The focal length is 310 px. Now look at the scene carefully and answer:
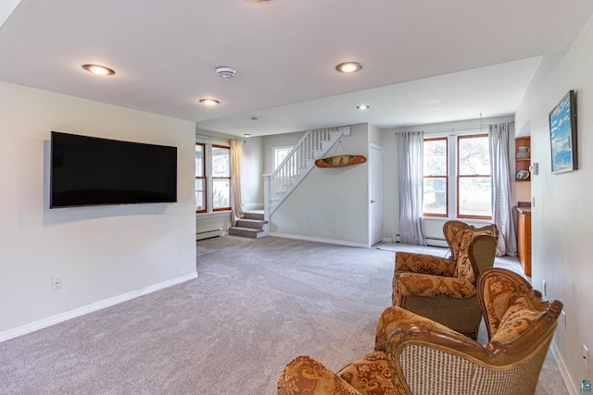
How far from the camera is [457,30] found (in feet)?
5.60

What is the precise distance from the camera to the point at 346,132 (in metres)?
6.11

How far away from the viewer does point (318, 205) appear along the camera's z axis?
21.7 feet

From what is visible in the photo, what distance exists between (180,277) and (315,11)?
355cm

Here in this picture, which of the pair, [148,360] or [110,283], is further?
[110,283]

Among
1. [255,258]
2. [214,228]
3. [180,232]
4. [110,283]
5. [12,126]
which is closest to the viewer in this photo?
[12,126]

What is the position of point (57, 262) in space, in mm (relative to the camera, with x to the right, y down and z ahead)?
(-2230, 606, 2861)

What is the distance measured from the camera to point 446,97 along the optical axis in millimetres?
4074

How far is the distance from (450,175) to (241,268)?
4.26 meters

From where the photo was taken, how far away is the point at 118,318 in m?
2.92

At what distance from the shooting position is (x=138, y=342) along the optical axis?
8.11 ft

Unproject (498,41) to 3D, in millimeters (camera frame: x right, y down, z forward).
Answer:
(1212, -942, 1841)

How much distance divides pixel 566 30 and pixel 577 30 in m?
0.05

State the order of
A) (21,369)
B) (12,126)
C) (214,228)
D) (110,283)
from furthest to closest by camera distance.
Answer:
(214,228), (110,283), (12,126), (21,369)

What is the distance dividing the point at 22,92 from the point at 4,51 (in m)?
0.85

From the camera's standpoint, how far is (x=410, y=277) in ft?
7.34

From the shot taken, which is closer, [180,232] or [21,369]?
[21,369]

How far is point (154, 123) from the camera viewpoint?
3619 millimetres

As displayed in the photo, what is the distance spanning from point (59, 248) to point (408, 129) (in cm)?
582

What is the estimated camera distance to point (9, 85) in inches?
100

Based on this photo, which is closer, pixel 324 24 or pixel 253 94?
pixel 324 24

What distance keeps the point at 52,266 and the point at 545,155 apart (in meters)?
4.45

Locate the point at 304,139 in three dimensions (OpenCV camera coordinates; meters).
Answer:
(0.18, -1.30, 6.81)
